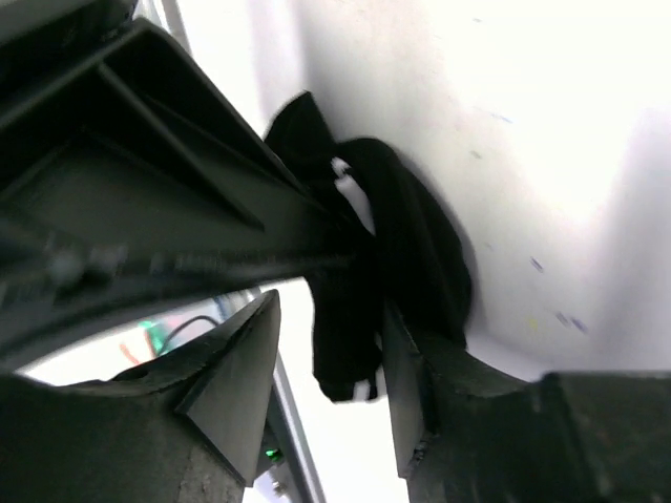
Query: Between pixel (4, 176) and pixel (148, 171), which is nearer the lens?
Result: pixel (4, 176)
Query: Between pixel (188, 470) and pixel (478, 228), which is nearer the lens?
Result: pixel (188, 470)
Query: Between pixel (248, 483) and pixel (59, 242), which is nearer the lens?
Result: pixel (59, 242)
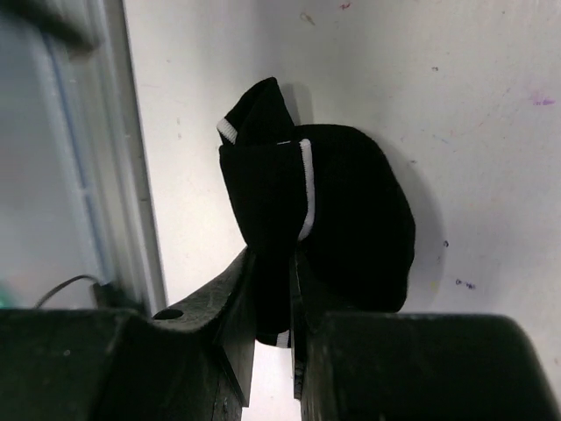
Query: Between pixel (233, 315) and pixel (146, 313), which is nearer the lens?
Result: pixel (233, 315)
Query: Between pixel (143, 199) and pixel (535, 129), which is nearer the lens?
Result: pixel (535, 129)
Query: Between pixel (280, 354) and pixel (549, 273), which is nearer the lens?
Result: pixel (549, 273)
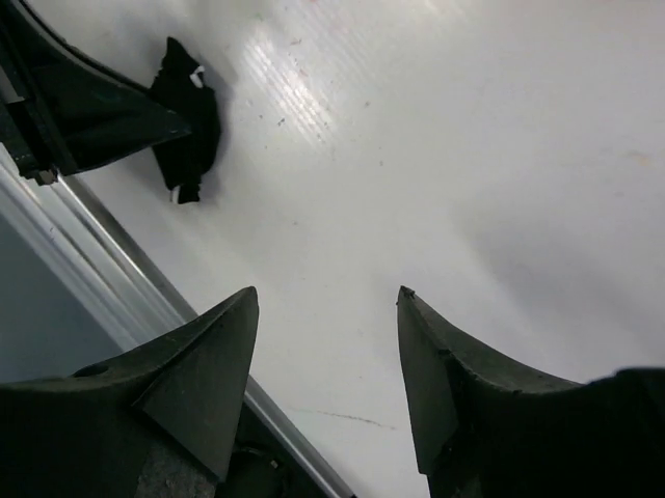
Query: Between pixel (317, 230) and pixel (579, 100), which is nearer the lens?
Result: pixel (579, 100)
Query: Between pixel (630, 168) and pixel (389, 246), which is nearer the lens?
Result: pixel (630, 168)
